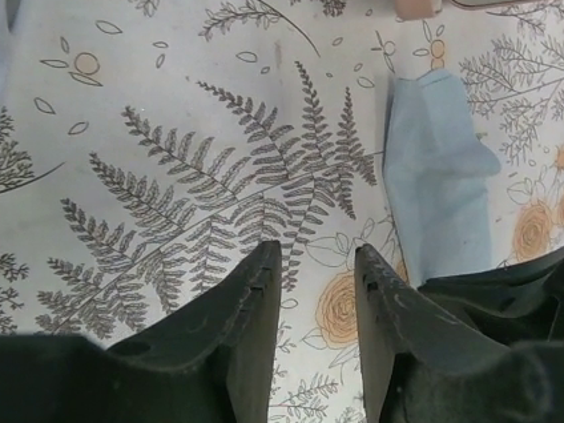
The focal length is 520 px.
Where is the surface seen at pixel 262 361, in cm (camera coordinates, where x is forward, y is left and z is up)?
(10.7, 0.4, -3.0)

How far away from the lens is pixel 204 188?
20.4 cm

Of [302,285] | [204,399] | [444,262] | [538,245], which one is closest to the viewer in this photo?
[204,399]

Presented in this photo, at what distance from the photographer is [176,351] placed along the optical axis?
0.241 ft

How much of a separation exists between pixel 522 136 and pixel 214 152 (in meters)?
0.193

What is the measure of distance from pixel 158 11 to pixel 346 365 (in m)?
0.185

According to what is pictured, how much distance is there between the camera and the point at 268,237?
0.223 m

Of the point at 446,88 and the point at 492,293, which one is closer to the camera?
the point at 492,293

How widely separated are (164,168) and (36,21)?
0.205 feet

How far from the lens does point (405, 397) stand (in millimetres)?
64

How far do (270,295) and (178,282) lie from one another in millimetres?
97

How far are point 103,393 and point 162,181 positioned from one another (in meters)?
0.161

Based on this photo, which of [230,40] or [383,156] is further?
[383,156]

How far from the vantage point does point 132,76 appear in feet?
0.597

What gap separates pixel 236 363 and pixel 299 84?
0.525ft

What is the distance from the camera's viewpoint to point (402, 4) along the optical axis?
17.7 cm

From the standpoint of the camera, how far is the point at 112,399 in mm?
41

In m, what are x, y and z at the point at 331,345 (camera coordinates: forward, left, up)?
(0.255, -0.025, -0.065)

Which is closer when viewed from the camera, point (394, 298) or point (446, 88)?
point (394, 298)

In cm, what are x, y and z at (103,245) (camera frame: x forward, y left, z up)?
(19.0, 6.3, -1.2)

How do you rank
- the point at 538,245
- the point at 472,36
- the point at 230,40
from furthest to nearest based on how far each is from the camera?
1. the point at 538,245
2. the point at 472,36
3. the point at 230,40

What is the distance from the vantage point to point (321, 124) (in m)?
0.225

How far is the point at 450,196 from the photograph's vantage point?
0.275 m
